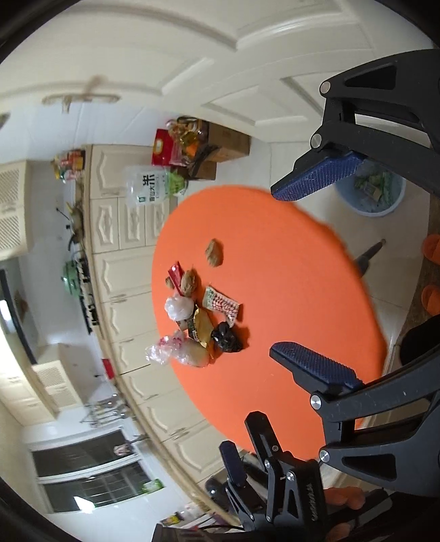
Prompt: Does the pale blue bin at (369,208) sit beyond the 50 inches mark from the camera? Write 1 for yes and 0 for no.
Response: 0

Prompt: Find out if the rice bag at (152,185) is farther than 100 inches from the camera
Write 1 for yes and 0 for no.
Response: 0

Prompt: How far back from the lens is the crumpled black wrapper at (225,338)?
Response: About 12.6 inches from the camera.

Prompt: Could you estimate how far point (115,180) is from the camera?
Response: 52.0 inches from the camera.

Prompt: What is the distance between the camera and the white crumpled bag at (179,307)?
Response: Roughly 14.2 inches from the viewpoint.

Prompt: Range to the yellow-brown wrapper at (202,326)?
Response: The camera is 14.0 inches from the yellow-brown wrapper at (202,326).

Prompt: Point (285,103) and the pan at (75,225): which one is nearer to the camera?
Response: That would be point (285,103).

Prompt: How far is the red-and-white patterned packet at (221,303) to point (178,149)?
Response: They're about 46.1 inches apart.

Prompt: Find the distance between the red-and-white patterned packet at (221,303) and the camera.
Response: 12.9 inches from the camera.

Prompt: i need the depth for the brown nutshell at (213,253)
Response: 12.5 inches, roughly.

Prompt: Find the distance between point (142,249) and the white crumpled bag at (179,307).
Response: The distance is about 55.9 inches.

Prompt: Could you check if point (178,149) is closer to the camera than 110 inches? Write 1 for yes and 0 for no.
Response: 1

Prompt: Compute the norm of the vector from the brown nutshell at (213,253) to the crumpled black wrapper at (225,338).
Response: Roughly 5.2 inches in a straight line.

